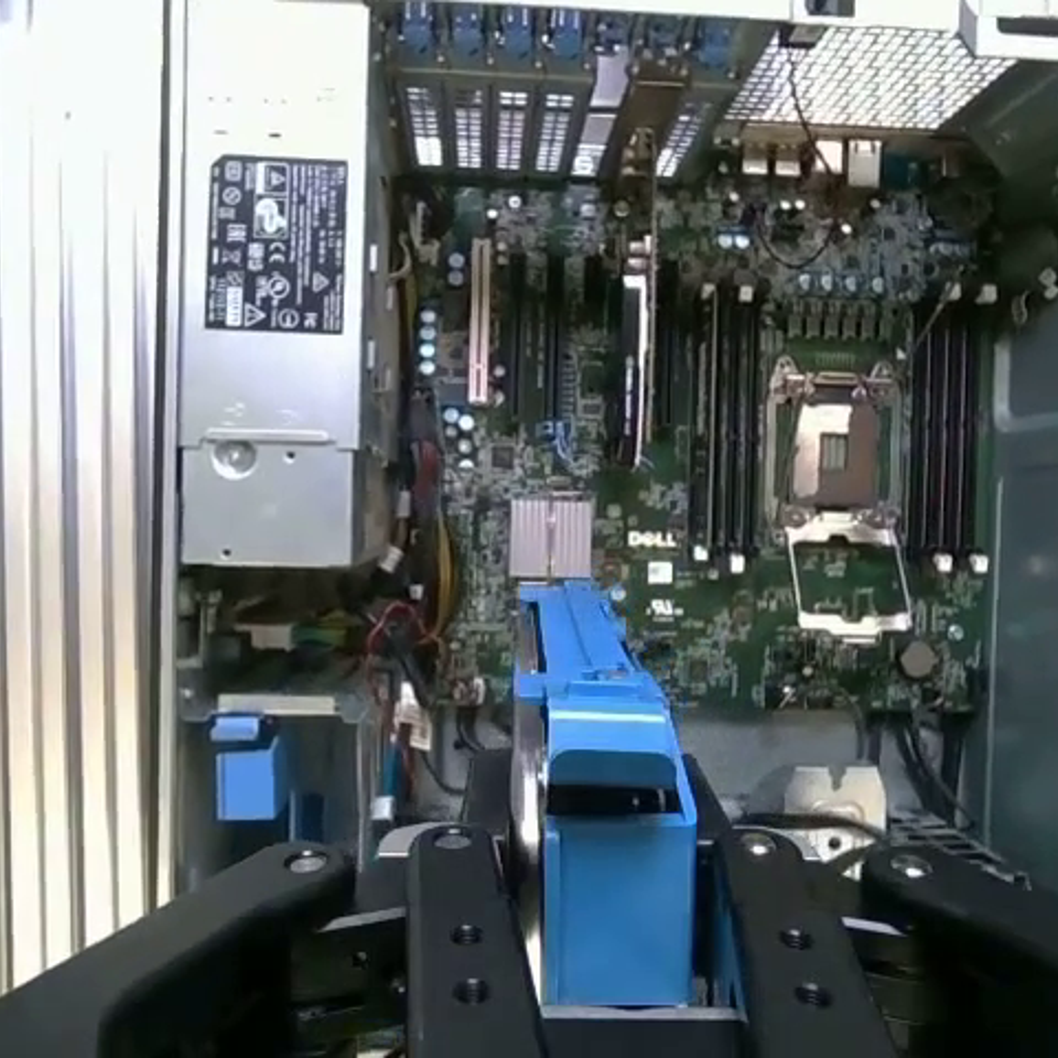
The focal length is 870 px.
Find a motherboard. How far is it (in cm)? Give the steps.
Location: (807, 386)
Edge pixels: (700, 188), (700, 708)
Span in the image = 708 - 188 = 520 px
Actual span ~ 28.5 cm
Distance from the camera = focal length * actual span / span in the image = 870 * 28.5 / 520 = 47.7 cm
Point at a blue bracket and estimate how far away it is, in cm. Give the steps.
Location: (620, 871)
Edge pixels: (547, 800), (689, 786)
Span in the image = sqrt((689 - 547)**2 + (800 - 786)**2) = 143 px
Actual span ~ 2.0 cm
Distance from the camera = focal length * actual span / span in the image = 870 * 2.0 / 143 = 12.2 cm
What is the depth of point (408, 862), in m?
0.112
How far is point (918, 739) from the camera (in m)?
0.499
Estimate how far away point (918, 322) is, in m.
0.482
